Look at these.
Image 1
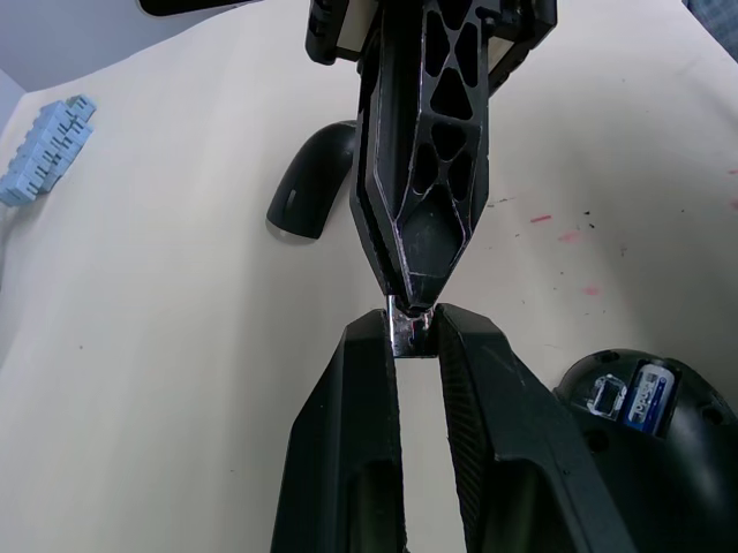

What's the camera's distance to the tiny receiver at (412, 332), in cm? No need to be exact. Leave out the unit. 10
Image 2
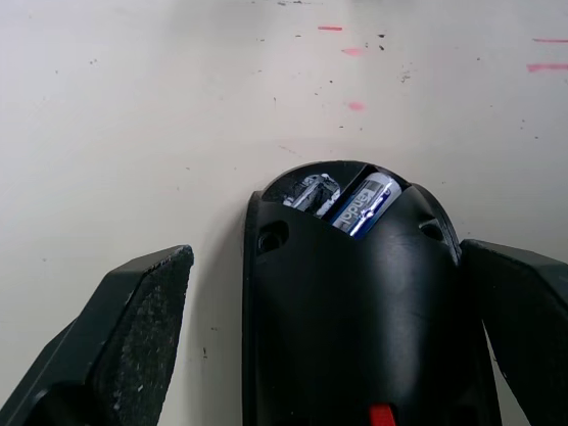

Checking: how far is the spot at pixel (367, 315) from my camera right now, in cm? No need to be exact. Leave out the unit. 9
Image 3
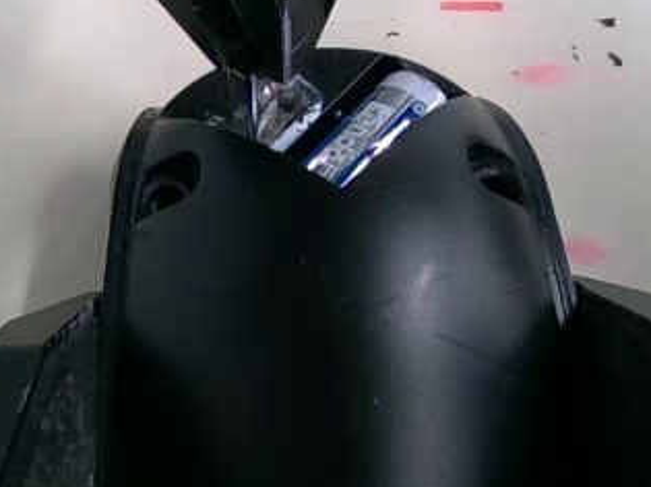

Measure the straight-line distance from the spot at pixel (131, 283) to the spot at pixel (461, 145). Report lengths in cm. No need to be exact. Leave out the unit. 4
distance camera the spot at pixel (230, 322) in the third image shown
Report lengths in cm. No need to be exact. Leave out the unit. 9
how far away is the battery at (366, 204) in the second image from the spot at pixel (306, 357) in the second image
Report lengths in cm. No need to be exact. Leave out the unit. 5
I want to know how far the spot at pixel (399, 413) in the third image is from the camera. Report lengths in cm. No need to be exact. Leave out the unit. 8
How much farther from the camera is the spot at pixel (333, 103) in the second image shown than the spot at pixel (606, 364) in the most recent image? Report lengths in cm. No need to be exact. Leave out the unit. 8
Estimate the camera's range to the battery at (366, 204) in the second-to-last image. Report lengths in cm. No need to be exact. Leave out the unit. 12
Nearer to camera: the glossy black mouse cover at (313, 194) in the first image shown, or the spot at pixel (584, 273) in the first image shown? spot at pixel (584, 273) in the first image shown
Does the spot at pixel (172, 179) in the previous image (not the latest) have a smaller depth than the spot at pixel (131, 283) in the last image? no
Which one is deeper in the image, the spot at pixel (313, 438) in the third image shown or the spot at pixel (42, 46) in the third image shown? spot at pixel (42, 46) in the third image shown
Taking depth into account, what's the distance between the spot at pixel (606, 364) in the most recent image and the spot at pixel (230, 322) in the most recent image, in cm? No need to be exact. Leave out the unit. 4
